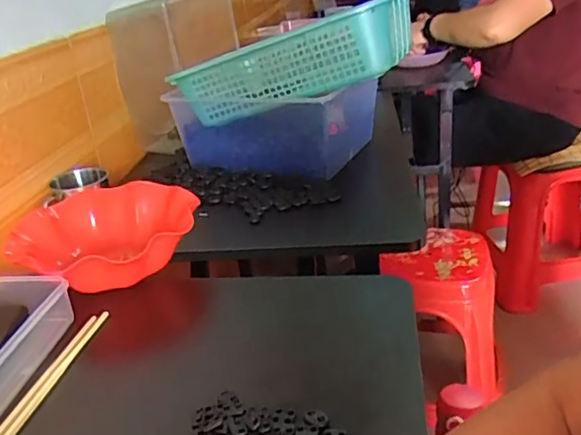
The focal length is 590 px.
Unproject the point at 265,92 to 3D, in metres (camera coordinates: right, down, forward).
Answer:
(-0.038, -0.186, 0.879)

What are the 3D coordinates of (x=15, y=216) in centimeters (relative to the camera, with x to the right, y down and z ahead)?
(-37.2, -0.2, 78.8)

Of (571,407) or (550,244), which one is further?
(550,244)

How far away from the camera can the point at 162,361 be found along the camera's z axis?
639mm

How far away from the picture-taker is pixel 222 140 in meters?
0.943

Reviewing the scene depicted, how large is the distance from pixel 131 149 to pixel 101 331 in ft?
1.851

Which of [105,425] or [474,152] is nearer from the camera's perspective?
[105,425]

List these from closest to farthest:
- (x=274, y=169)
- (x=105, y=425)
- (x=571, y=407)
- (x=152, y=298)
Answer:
1. (x=571, y=407)
2. (x=105, y=425)
3. (x=152, y=298)
4. (x=274, y=169)

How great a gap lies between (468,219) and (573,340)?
0.581 m

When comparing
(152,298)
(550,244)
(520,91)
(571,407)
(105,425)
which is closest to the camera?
(571,407)

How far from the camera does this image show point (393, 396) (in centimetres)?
49.5

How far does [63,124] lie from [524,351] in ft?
4.848

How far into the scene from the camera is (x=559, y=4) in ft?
4.673

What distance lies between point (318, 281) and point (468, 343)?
2.394 feet

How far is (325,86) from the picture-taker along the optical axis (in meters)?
0.830

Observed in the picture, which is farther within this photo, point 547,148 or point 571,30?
point 547,148

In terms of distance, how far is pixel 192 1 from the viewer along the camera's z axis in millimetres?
1187

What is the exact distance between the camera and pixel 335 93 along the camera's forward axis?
2.758 ft

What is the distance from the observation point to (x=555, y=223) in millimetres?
2126

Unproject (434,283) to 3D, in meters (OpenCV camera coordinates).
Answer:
(0.288, 0.133, 1.198)

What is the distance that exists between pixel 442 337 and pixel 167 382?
3.630 ft

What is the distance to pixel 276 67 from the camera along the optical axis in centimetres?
84.4

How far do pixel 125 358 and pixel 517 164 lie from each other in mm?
1327
